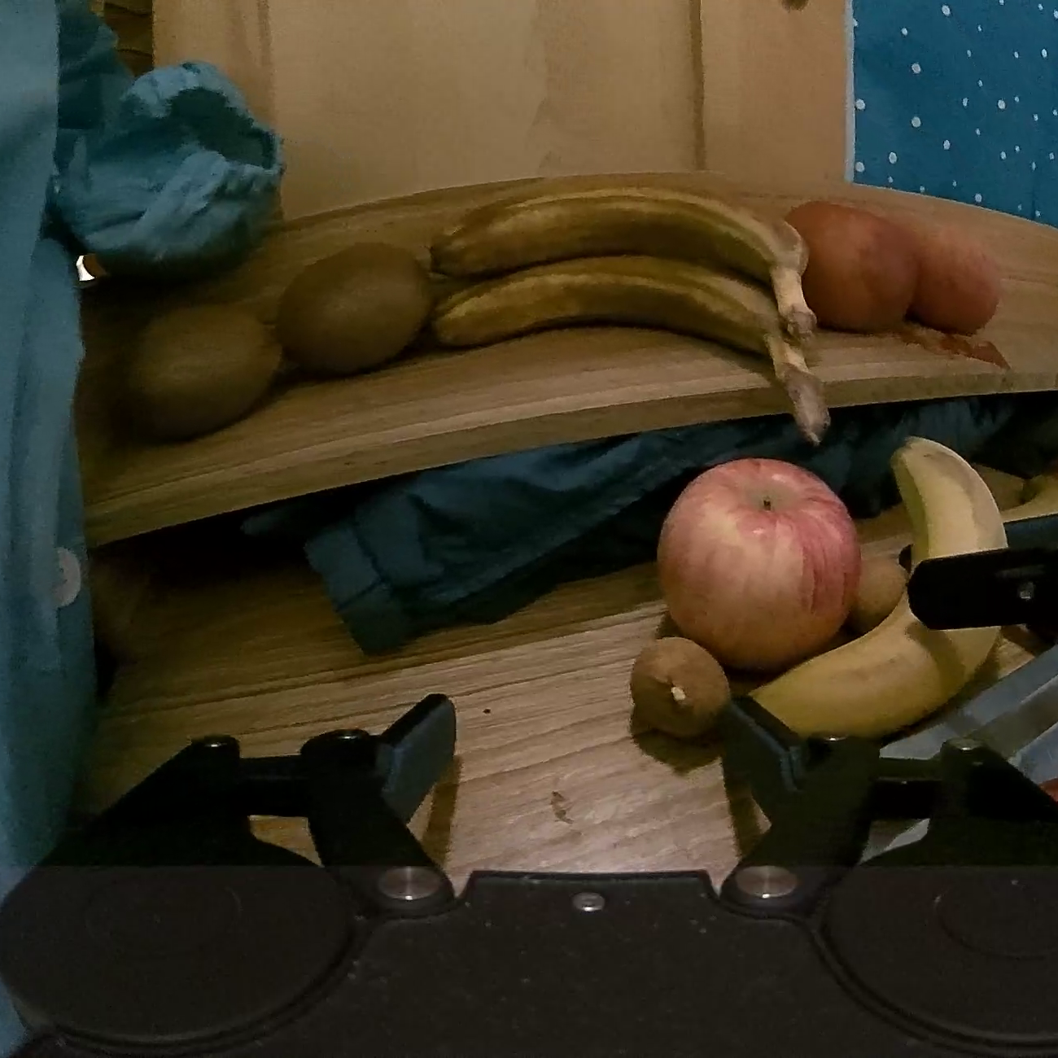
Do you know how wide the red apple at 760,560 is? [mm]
59 mm
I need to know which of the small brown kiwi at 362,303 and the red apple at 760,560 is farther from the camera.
The small brown kiwi
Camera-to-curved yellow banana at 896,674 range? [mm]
146 mm
